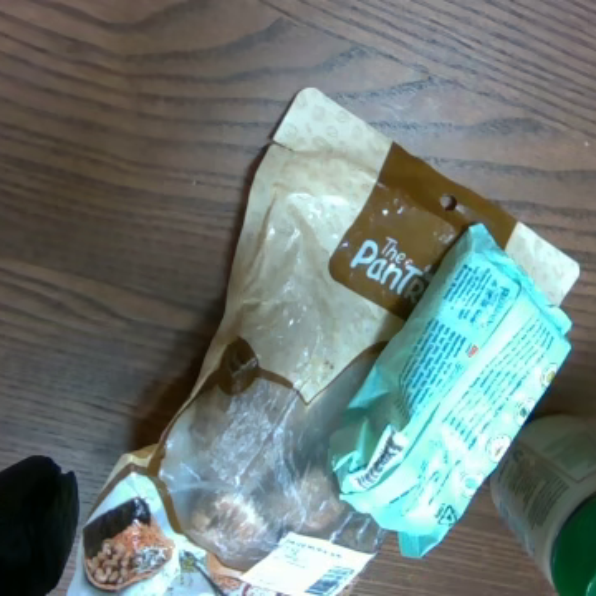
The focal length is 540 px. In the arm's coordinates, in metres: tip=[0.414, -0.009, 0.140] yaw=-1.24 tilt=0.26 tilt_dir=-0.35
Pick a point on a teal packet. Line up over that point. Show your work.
Teal packet: pixel (442, 404)
Where the gripper would land: (271, 310)
Error right in the image ≈ 0.066 m
Error up in the image ≈ -0.039 m
Image right, in the arm's axes = (cos(yaw), sin(yaw)) = (cos(-1.24), sin(-1.24)) = (0.325, -0.946)
Image up, in the arm's axes = (-sin(yaw), cos(yaw)) = (0.946, 0.325)
Move = error right × image right + error up × image up = 0.066 × (0.325, -0.946) + (-0.039) × (0.946, 0.325) = (-0.015, -0.075) m
Target = tip + move = (0.414, -0.009) + (-0.015, -0.075) = (0.399, -0.084) m
Length of the move = √((-0.015)² + (-0.075)²) = 0.076 m
Lined up already (within 0.02 m)? 0.076 ≥ 0.02, so no
